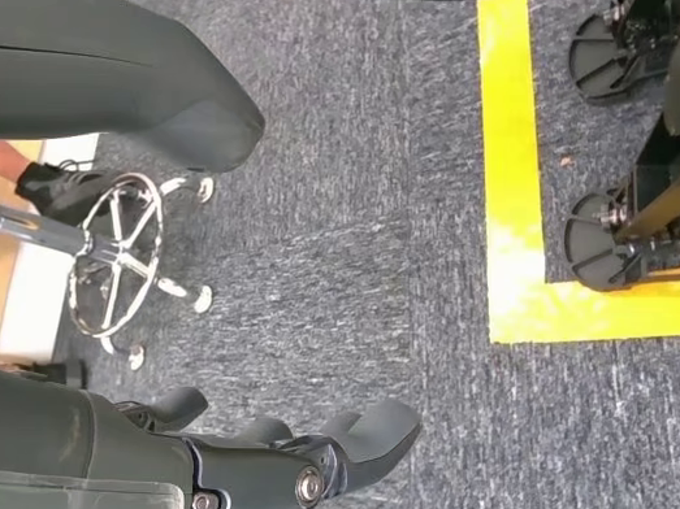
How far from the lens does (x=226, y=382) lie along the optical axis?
915mm

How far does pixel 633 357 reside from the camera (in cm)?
56.9

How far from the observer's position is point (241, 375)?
2.945 ft

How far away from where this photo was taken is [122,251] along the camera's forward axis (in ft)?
3.518

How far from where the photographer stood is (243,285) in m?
0.948

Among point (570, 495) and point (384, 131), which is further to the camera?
point (384, 131)

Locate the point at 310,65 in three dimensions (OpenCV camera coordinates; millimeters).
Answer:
(-55, -328, 991)

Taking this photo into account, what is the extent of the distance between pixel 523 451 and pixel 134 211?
902 millimetres

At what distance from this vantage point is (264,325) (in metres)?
0.893

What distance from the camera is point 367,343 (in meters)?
0.760

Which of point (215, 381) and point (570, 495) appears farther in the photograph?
point (215, 381)

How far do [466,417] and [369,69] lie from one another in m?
0.542

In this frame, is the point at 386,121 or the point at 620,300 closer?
the point at 620,300

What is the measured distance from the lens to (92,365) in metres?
1.198

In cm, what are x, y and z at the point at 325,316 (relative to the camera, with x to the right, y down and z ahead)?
(-2.3, 9.0, 81.8)

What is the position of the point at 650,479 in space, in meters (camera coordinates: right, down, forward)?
(0.277, 0.204, 0.533)

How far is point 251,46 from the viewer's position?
1120 millimetres

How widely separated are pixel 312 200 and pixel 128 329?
1.745ft

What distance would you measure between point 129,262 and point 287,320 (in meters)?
0.393

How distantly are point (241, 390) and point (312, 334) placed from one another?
0.557 ft

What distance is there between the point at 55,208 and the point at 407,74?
740 millimetres
